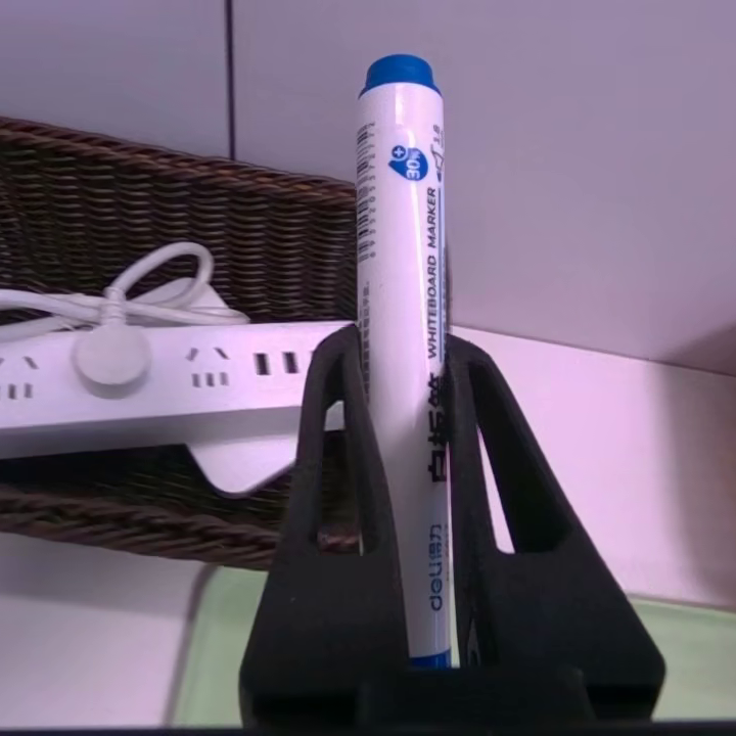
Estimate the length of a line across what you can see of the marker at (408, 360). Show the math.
Physical span ≈ 1.5 cm
Endpoints: (364, 362), (445, 359)
Apparent span = √((445 - 364)² + (362 - 359)²) = 81 px
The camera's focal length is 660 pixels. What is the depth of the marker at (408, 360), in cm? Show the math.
Depth = focal length × physical span / apparent span = 660 × 1.5 / 81 = 12.2 cm
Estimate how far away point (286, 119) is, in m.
0.318
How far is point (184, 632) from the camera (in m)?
0.328
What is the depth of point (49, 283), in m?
0.406
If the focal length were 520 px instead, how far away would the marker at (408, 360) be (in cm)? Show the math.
Depth = focal length × physical span / apparent span = 520 × 1.5 / 81 = 9.6 cm
